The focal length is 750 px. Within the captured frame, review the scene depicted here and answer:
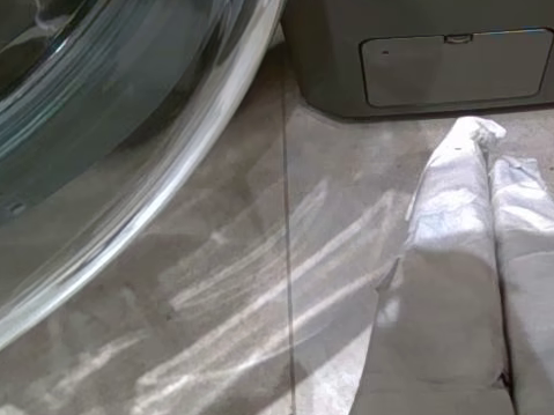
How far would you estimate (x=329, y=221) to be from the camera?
69.5 centimetres

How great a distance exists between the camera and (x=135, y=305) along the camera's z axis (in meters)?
0.698

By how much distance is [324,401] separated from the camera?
0.633m

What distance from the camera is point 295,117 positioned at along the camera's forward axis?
0.743 metres

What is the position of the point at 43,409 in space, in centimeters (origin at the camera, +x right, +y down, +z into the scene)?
(-19.2, 17.0, 67.8)

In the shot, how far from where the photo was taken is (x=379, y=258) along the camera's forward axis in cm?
67.5

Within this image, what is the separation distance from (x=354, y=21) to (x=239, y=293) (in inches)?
10.31

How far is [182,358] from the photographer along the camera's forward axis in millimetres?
671

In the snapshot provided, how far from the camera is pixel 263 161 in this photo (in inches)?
28.81

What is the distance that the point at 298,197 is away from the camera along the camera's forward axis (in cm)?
71.0

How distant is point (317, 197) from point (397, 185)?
0.075 meters

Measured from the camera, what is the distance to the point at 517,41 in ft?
1.916

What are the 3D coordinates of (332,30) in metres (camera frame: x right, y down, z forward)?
(0.044, -0.137, 0.582)

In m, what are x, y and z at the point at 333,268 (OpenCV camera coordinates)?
(0.052, 0.054, 0.677)
